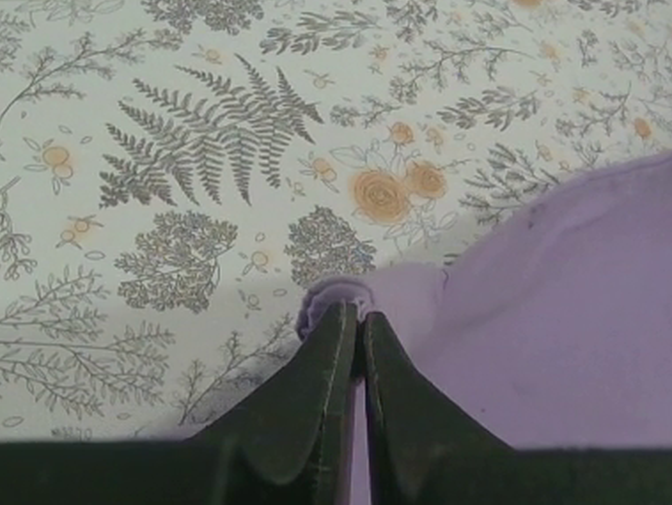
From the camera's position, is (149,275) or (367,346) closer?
(367,346)

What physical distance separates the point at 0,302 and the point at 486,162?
0.328 metres

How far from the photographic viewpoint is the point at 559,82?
1.889 feet

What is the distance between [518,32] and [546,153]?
123 millimetres

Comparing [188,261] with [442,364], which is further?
[442,364]

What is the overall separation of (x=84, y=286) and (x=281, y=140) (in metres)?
0.152

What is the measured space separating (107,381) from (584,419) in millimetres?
288

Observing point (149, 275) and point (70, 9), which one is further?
point (70, 9)

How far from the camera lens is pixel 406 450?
74 mm

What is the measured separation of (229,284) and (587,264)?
0.264 meters

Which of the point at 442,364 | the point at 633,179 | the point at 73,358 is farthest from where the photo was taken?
the point at 633,179

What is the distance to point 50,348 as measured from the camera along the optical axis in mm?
332

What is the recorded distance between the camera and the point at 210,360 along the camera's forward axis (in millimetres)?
358

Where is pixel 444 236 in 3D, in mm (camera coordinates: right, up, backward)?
(71, 11, -454)

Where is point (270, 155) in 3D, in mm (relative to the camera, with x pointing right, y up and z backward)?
(-40, 60, -428)

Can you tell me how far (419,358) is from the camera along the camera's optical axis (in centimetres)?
40.6

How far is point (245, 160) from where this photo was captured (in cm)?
42.0

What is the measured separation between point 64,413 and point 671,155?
0.488m

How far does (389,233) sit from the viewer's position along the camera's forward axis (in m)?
0.438

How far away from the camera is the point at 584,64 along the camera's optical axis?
602mm

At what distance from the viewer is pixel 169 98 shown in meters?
0.418

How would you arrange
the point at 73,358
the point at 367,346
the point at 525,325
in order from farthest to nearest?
the point at 525,325 → the point at 73,358 → the point at 367,346

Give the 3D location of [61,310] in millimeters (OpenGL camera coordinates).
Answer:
(-133, -28, -341)
